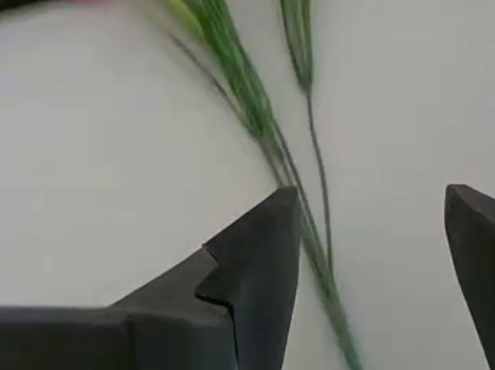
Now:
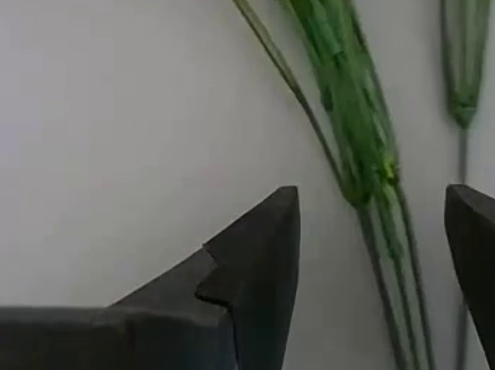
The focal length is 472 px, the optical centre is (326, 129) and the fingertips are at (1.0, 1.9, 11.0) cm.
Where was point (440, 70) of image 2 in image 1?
[291, 63]
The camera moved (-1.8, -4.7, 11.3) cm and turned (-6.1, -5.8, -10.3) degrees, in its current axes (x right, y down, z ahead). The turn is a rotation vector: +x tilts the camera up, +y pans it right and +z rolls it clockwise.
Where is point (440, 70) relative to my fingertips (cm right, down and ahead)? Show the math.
In image 1: (291, 63)
Lens distortion: small
With the camera's turn undone = (291, 63) rotated by (6.1, 5.8, 10.3) degrees = (356, 10)
Shift in x = 356 − 440 = -84 px
Pixels from centre = 356 − 326 = 30 px
Depth = (focal length × move right − pixels from centre × move ahead) ÷ shift = (472 × (-1.8) − 30 × 11.3) ÷ (-84) = (-849.6 − 339) ÷ (-84) = -1188.6 ÷ (-84) = 14.1 cm
Right of the camera = (x − centre x) × depth ÷ focal length = (440 − 326) × 14.1 ÷ 472 = 3.4 cm
Down from the camera = (y − centre y) × depth ÷ focal length = (70 − 129) × 14.1 ÷ 472 = -1.8 cm
Offset = (right, down, depth) − fingertips = (3.4, -1.8, 14.1) − (1.0, 1.9, 11.0) = (2.4, -3.7, 3.1) cm
Between the fingers? no
